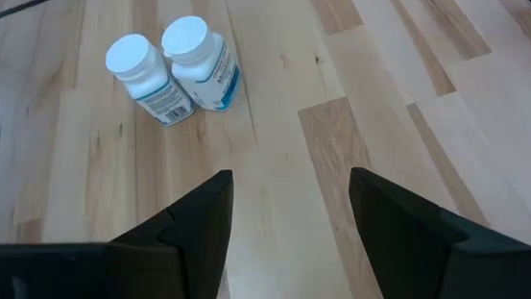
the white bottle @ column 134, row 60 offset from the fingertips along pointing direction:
15.2 centimetres
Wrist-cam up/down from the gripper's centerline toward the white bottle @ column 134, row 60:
up
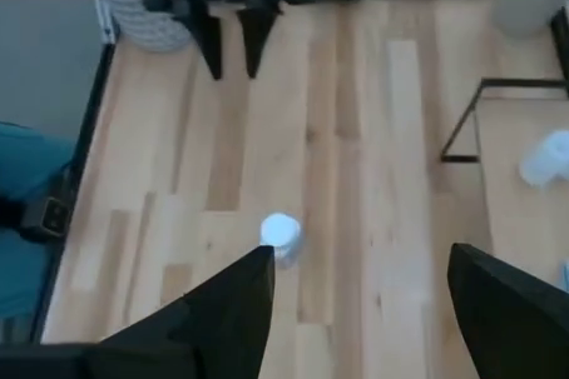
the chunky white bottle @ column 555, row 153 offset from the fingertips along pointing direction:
25.4 centimetres
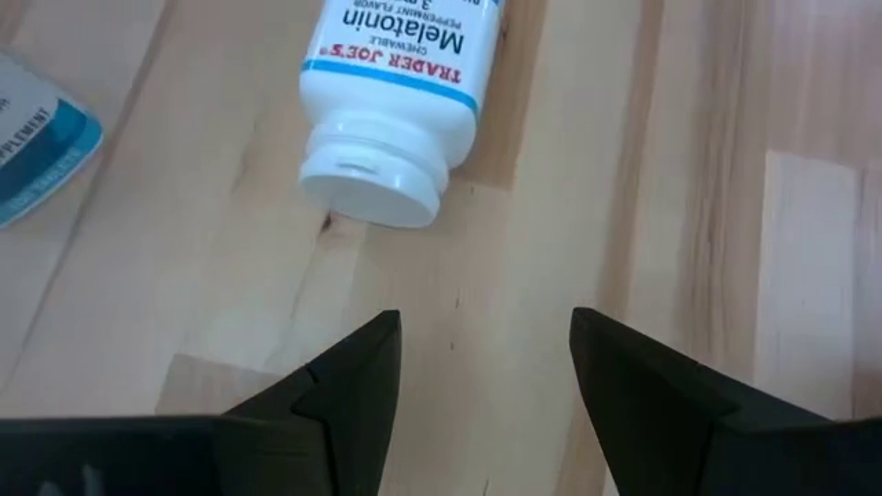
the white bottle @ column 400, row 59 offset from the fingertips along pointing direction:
2.6 centimetres
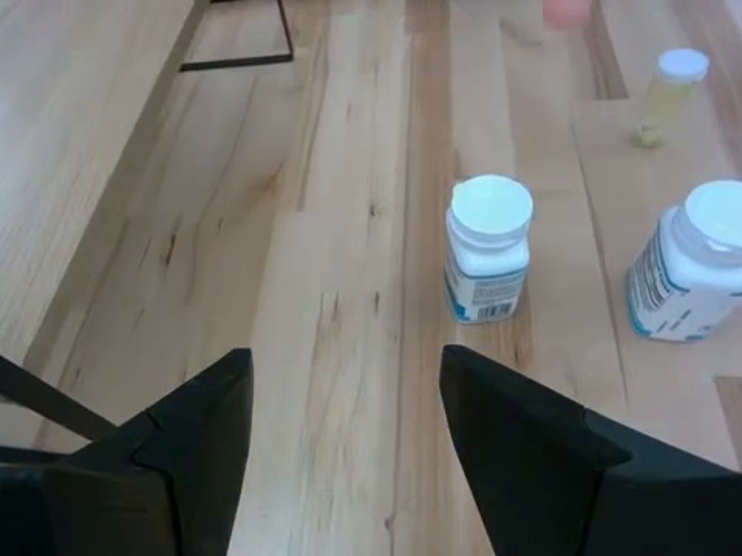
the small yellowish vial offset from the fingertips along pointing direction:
23.6 centimetres
